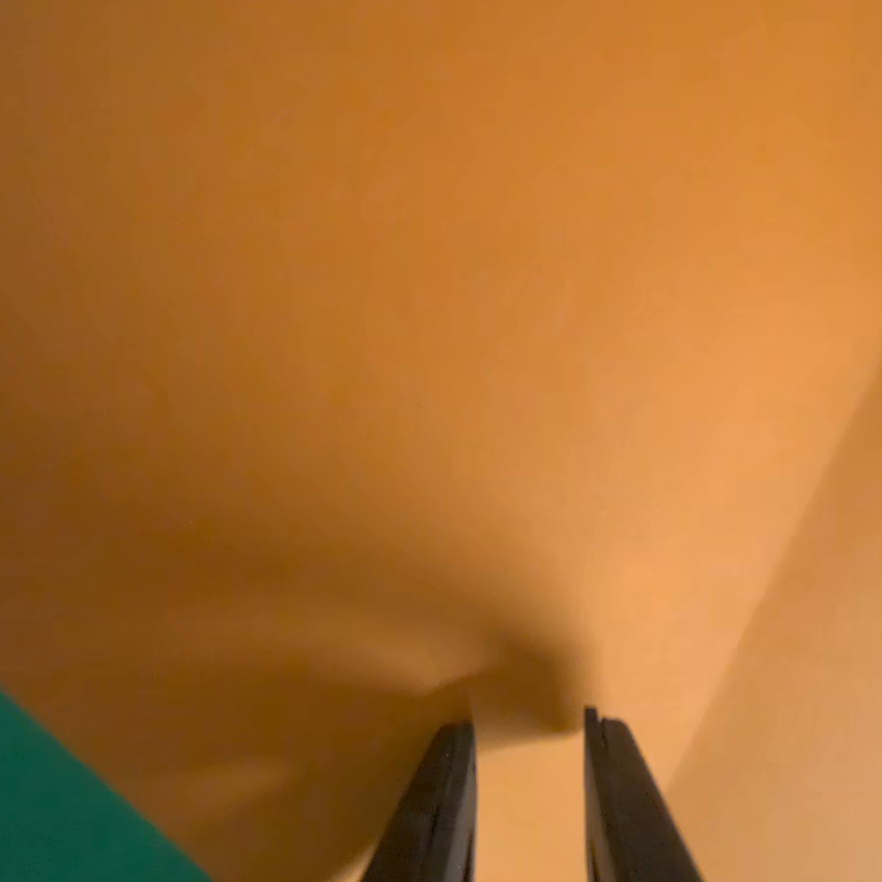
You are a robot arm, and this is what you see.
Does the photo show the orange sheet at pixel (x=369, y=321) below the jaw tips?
No.
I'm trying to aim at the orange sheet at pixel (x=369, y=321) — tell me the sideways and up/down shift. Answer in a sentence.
The alignment correction needed for the orange sheet in the tool frame is 18 millimetres to the left and 66 millimetres up.
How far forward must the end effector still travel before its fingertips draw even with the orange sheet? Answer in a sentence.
Only counting the approach direction, the orange sheet is forward of the fingertip plane by 8 millimetres.
